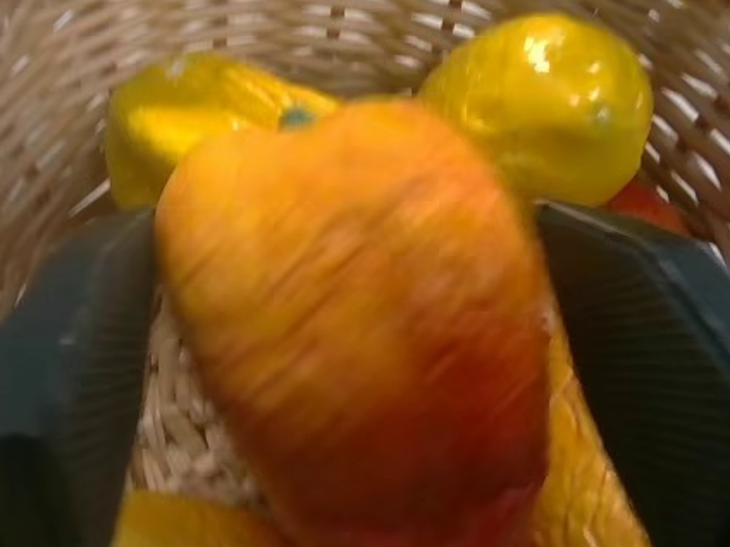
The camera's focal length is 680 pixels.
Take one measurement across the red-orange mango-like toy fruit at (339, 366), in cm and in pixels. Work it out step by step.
Real size ~ 4.4 cm
Edges: (214, 402), (549, 308)
Apparent size = sqrt((549 - 214)**2 + (402 - 308)**2) = 348 px
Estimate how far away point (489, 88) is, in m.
0.143
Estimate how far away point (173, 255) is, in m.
0.092
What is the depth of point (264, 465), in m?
0.085
